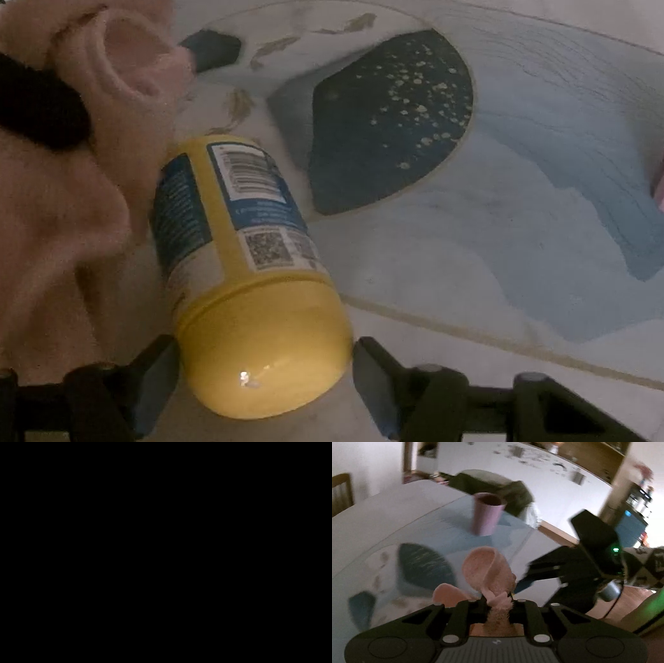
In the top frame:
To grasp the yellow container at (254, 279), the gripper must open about 5cm.
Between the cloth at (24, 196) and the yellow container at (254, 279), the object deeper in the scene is the yellow container.
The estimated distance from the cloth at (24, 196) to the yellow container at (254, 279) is 7cm.
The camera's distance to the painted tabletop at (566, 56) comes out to 29cm.
